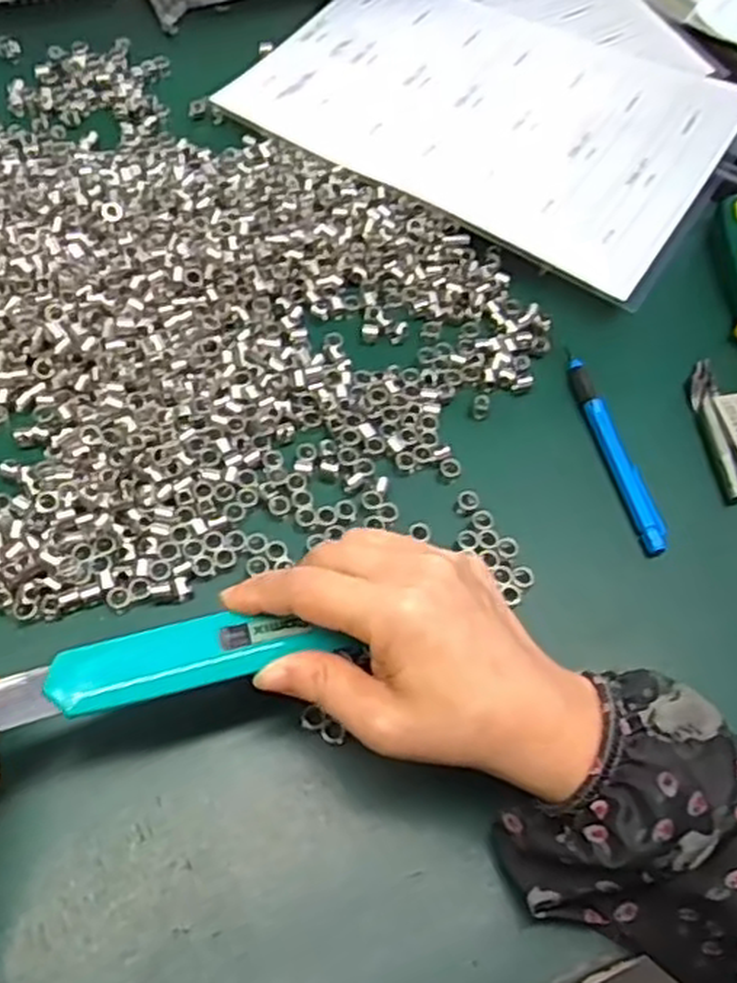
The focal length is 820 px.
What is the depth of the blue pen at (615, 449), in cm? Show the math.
Opposite edges: (570, 357), (661, 553)
Real size across the line of sight ≈ 11.2 cm
Size in pixels = √((661 - 570)² + (553 - 357)²) = 216 px
Depth = focal length × real size / size in pixels = 820 × 11.2 / 216 = 42.5 cm
